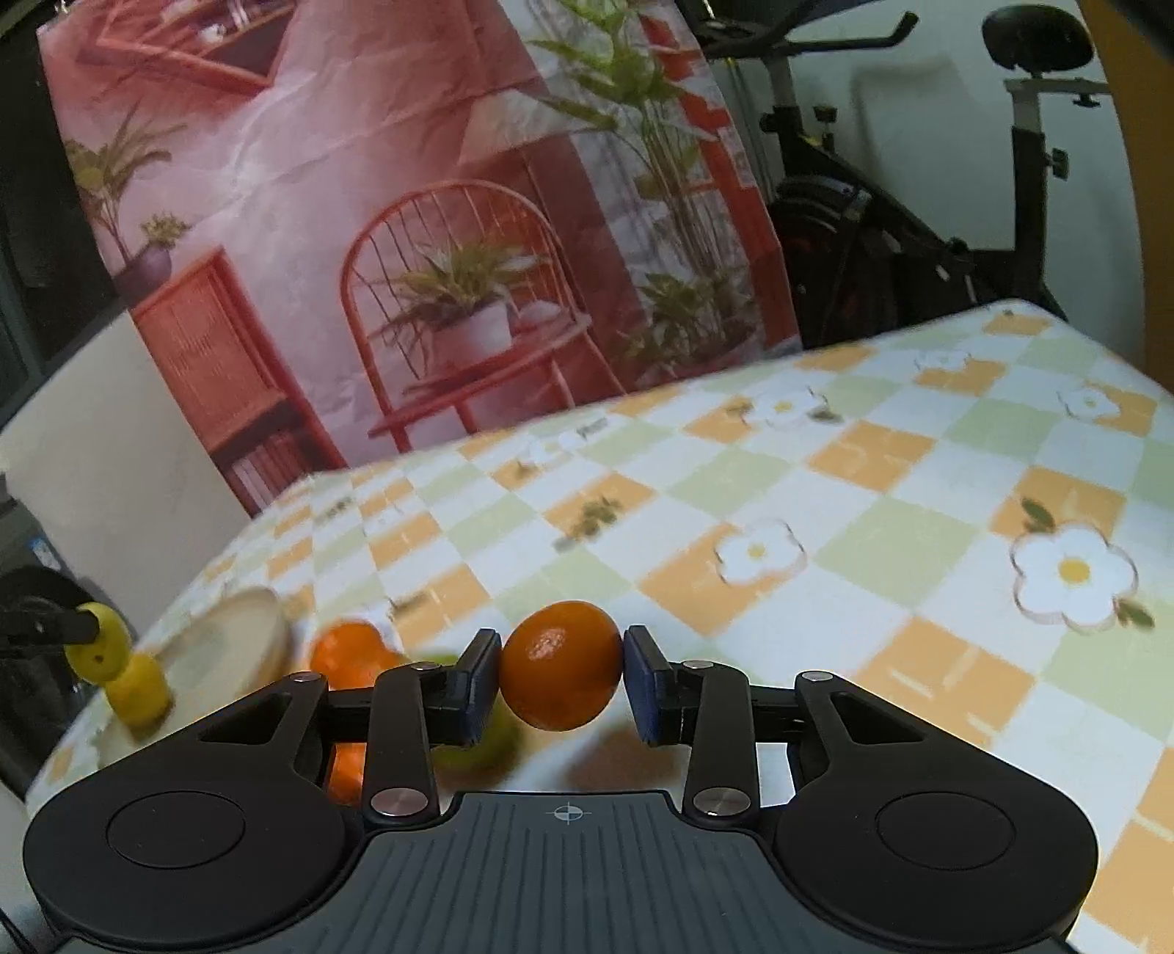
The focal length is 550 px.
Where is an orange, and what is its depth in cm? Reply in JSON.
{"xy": [560, 674], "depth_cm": 12.8}
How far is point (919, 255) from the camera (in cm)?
81.1
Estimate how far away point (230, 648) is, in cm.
35.4
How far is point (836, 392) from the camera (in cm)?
31.9
